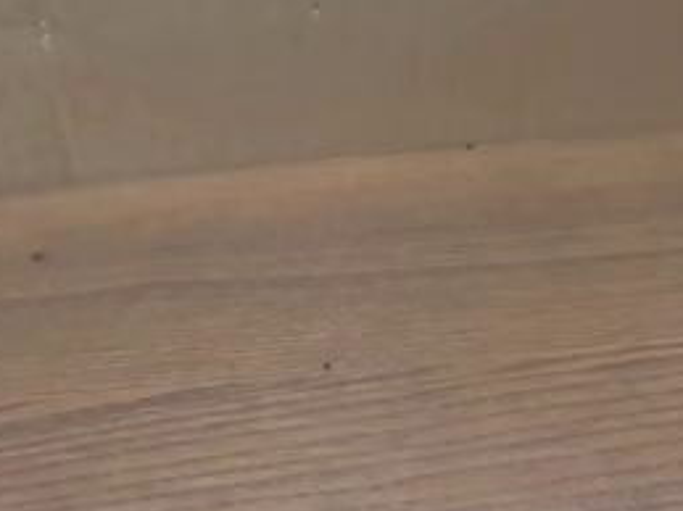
measured depth of the spot at 410,183 (mm) = 581
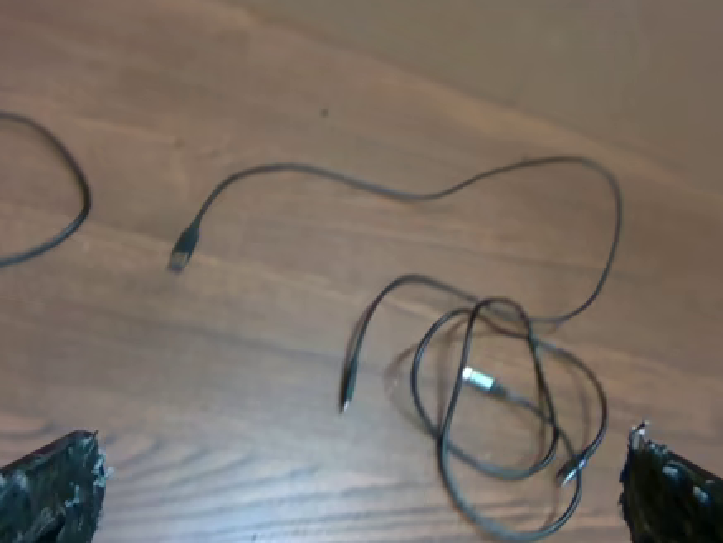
measured depth of the spot at 374,540 (mm) = 380
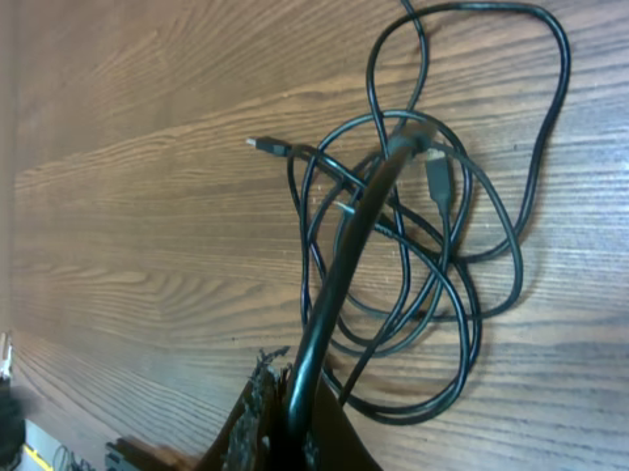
measured depth of the spot at 378,223 (mm) = 288
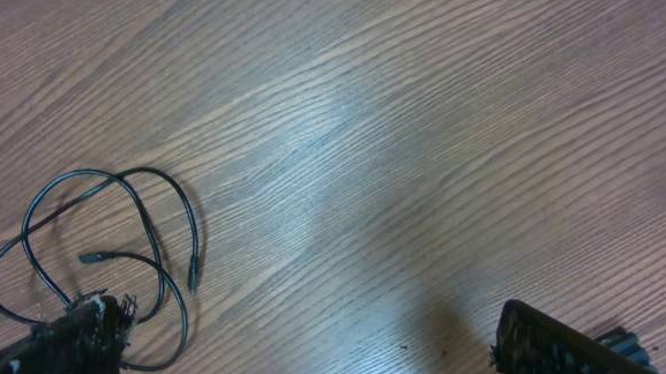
measured depth of the spot at 364,209 (mm) = 366
